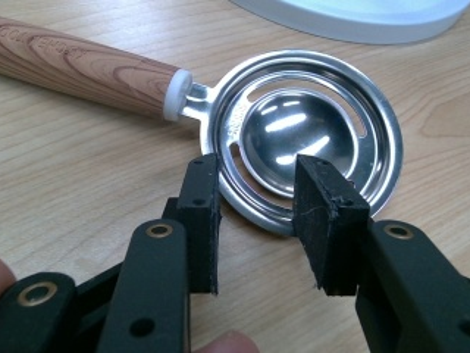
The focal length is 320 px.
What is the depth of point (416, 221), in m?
0.120
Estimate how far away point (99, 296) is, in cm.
6.2
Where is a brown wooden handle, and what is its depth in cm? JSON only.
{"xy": [62, 62], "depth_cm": 11.3}
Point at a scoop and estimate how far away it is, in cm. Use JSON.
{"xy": [294, 103], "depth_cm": 11.3}
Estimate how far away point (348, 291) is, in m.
0.075
